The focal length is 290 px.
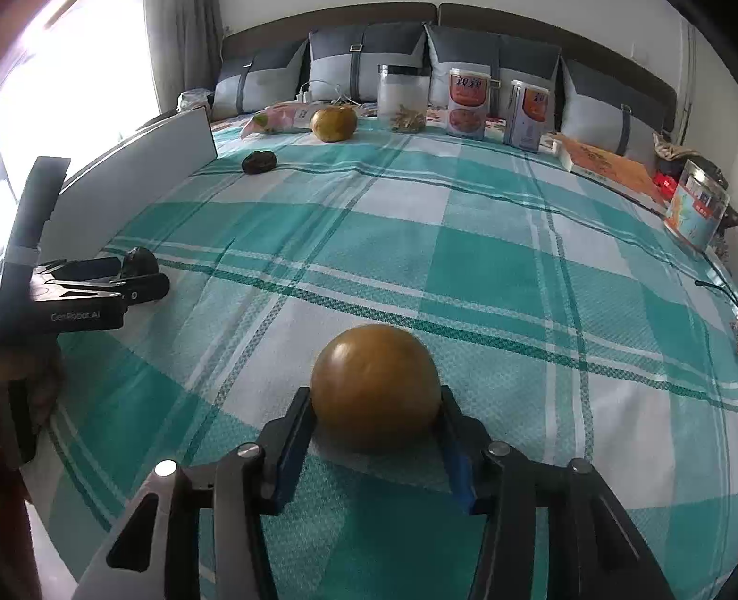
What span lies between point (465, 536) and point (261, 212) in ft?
0.88

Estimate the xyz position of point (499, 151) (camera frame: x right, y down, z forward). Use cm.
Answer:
(19.0, -22.1, 35.8)

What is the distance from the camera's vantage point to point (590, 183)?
0.31 meters

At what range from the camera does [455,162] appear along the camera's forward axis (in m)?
0.31

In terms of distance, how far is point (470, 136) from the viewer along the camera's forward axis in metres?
0.39

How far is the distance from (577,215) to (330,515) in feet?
1.06

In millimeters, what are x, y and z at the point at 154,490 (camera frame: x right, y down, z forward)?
(-56, 48, 47)

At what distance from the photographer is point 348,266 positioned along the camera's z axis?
7.13 inches

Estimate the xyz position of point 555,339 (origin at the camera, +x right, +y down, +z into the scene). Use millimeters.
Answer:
(104, 20, 137)

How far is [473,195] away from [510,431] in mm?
215

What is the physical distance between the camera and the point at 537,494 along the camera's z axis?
0.185 ft

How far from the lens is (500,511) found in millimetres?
48

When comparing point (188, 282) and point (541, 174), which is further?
point (541, 174)

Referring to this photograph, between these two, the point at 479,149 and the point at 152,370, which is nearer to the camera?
the point at 152,370

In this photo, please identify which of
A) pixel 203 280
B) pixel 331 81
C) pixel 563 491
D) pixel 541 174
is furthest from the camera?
pixel 331 81

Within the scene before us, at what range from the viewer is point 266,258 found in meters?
0.19

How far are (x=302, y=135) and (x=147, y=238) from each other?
30.9 centimetres

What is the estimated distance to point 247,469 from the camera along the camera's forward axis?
62 mm

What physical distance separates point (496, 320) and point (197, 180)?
403 mm

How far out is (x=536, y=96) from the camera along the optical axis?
0.30 metres

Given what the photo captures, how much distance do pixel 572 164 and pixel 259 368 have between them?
0.46m

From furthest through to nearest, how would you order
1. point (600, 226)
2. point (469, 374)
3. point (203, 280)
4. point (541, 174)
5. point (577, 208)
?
point (541, 174), point (577, 208), point (600, 226), point (203, 280), point (469, 374)

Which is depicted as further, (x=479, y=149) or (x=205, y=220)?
(x=479, y=149)
